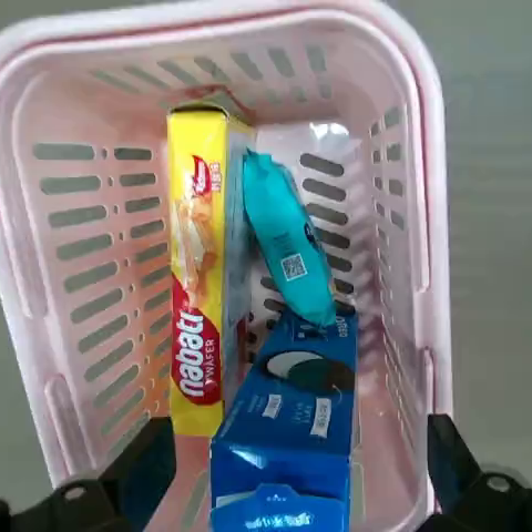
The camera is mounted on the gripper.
From the camera's view, the yellow packet at (207, 141) is not on which side of the small teal packet at (296, 259): right or left?
Options: right | left
Answer: right
As the camera sees it, on which side, left or right, is the small teal packet at (296, 259) free to be touched without a sideways swipe also catching the yellow packet at (207, 141)?
Options: left | right
Answer: right
